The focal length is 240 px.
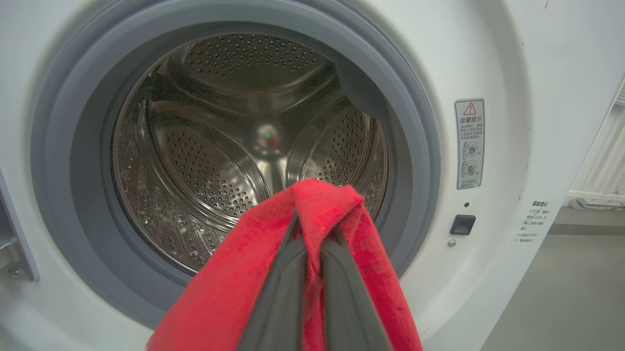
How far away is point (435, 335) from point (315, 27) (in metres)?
0.34

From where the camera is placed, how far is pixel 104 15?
13.8cm

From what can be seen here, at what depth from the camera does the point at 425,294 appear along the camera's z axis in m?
0.27

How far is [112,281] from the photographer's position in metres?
0.22

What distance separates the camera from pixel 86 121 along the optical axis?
6.94 inches

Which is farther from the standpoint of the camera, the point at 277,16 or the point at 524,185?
the point at 524,185

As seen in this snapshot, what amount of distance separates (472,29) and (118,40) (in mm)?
245

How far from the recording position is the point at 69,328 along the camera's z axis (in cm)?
23.1

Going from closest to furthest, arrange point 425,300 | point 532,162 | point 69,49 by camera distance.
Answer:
point 69,49 < point 532,162 < point 425,300

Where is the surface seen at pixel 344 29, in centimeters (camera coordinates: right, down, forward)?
(2.1, -10.9, 16.1)

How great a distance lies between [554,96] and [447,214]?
0.13 metres

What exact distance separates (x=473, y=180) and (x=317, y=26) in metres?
0.19

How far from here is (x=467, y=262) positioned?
0.25 meters

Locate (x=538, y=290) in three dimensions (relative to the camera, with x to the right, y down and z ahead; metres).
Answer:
(0.940, 0.441, 0.935)

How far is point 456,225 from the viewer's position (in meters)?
0.24

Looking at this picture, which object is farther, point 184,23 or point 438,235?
point 438,235

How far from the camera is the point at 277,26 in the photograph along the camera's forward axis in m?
0.16

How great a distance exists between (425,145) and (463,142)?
0.123 ft

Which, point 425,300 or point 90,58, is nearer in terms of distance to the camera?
point 90,58

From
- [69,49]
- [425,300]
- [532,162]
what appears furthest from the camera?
[425,300]

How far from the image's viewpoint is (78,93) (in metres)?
0.15

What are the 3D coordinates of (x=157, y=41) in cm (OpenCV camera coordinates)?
(-11.1, -10.3, 16.1)

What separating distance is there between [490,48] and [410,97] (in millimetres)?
66
